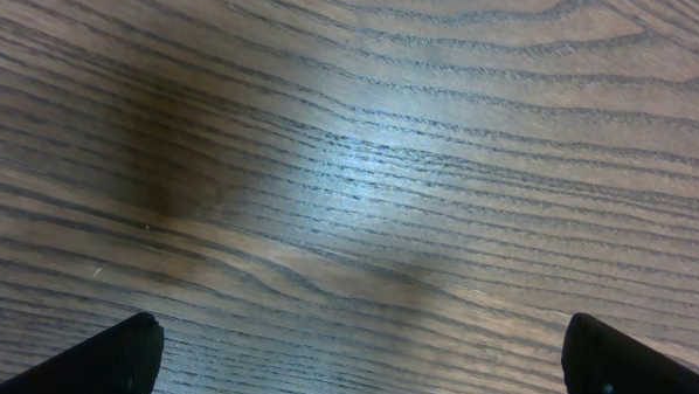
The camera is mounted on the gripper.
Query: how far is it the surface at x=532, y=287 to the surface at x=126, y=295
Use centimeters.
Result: 15cm.
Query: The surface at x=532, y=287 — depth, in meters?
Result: 0.15m.
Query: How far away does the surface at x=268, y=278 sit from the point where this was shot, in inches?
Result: 5in.
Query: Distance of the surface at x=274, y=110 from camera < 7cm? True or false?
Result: False.
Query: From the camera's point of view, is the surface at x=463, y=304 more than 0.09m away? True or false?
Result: True.
